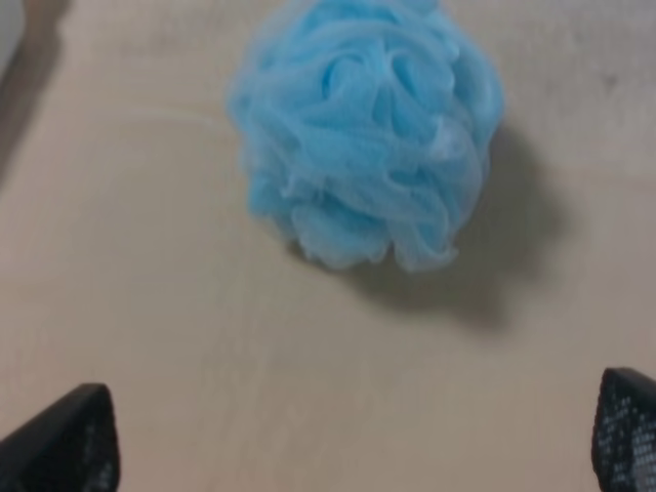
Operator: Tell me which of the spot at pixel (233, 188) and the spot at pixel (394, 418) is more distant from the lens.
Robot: the spot at pixel (233, 188)
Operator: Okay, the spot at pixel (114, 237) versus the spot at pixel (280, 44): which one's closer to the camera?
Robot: the spot at pixel (280, 44)
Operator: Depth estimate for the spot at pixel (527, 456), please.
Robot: 304mm
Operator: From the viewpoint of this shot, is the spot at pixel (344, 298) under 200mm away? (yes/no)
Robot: no
